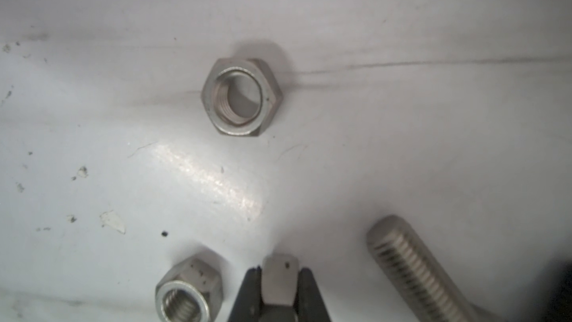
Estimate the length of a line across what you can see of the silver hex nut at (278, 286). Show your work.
True size ≈ 1.8 cm
Opposite edges: (277, 305), (281, 254)
Size in the image = √((281 − 277)² + (305 − 254)²) = 51 px
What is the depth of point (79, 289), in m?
0.129
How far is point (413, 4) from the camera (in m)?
0.082
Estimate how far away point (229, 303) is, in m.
0.115
